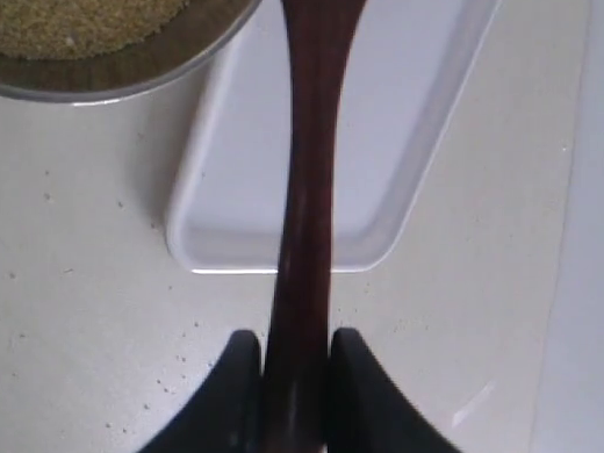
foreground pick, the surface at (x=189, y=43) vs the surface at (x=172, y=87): the surface at (x=189, y=43)
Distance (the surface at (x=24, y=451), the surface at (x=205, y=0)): 0.222 m
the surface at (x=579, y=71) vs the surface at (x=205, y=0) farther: the surface at (x=579, y=71)
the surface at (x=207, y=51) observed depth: 0.174 m
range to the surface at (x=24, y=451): 0.272 m
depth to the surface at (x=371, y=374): 0.097 m
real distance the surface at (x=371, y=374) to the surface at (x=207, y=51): 0.117 m
